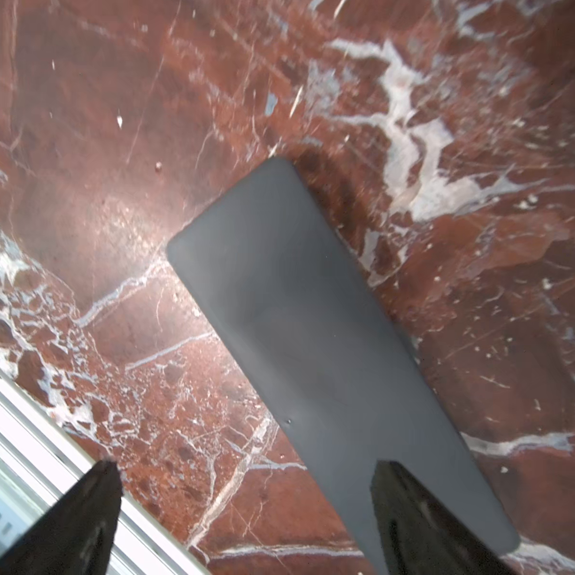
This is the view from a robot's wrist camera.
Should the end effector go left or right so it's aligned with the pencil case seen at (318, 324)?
Right, no doubt.
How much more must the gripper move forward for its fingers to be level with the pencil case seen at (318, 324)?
About 56 millimetres along the axis.
